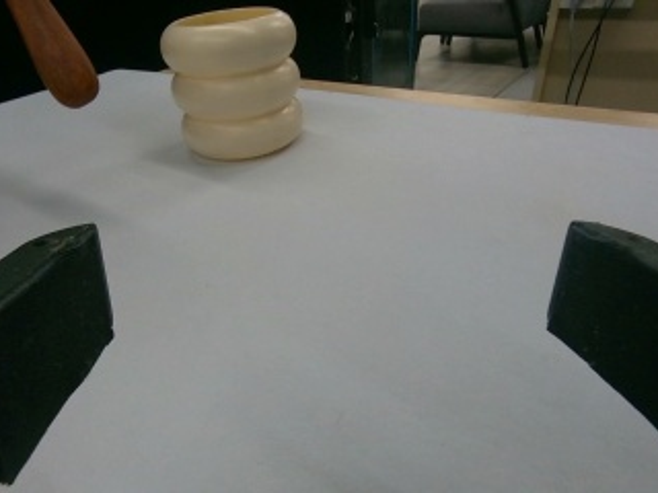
Prompt: Which is nearer to us in this shot, the cup at 237,85 or the spot at 124,259? Answer in JSON.
Response: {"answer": "spot at 124,259"}

Prompt: Am I right that the spot at 381,255 is closer to the camera than the spot at 103,222, or not? Answer in JSON.
Response: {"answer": true}

Prompt: What depth would a depth sensor at the camera report for the brush handle at 54,46 in cm? Roughly is fine. Answer in JSON.
Response: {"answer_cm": 25}

Prompt: Estimate how far from the lens the spot at 286,278 is. Measure in cm. Roughly is fine. Answer in JSON.
Response: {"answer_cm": 23}

Prompt: What's the distance from my viewpoint to the spot at 642,157 in cm? Roughly is fine. Answer in JSON.
Response: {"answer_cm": 31}

Prompt: What's the distance between the cup at 237,85 and the brush handle at 54,46 in cm? Roughly is fine. Answer in JSON.
Response: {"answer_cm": 12}

Prompt: Estimate depth: the spot at 93,169. Measure in cm. Roughly is fine. Answer in JSON.
Response: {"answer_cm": 36}

